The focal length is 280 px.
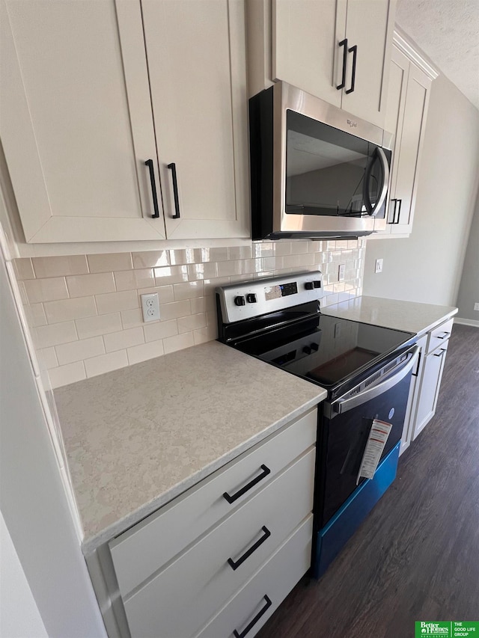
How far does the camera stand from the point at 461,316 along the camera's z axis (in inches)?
164

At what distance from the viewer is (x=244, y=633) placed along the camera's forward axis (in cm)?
90

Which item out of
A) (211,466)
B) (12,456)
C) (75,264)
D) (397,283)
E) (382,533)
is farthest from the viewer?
(397,283)

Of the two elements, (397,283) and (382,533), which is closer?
(382,533)

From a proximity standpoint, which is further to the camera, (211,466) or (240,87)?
(240,87)

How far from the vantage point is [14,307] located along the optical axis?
0.32 meters

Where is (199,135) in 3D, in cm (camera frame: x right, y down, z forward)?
(-12, -55, 83)

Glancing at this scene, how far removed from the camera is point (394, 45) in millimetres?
1447

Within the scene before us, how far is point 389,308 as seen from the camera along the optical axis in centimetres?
184

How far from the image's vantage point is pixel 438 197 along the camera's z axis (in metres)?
2.97

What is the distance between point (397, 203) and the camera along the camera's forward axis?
1.74 meters

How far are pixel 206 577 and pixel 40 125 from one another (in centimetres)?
114

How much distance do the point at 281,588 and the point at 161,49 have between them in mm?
1742

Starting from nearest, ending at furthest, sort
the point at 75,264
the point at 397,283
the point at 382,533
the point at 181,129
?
the point at 181,129 < the point at 75,264 < the point at 382,533 < the point at 397,283

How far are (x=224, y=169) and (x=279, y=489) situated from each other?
3.42 feet

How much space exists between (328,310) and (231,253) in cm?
85

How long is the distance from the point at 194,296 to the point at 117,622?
1.00 meters

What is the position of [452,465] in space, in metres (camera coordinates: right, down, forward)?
(1.36, 0.93, 1.76)

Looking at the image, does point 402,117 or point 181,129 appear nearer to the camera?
point 181,129

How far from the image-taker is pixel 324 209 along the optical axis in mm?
1074

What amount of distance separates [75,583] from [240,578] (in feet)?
1.94

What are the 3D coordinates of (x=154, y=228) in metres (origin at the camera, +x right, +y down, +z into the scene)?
(-0.24, -0.26, 0.78)

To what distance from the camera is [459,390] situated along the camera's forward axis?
2.55 metres
